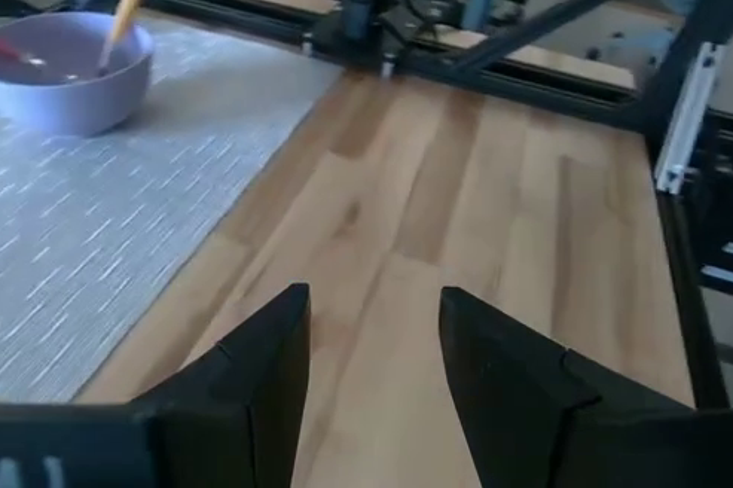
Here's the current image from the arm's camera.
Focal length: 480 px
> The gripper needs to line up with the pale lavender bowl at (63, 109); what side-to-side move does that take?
Looks like 241 mm to the left.
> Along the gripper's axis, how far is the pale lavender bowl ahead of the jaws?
309 mm along the approach axis.
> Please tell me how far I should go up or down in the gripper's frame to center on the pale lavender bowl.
Target offset 14 mm up.
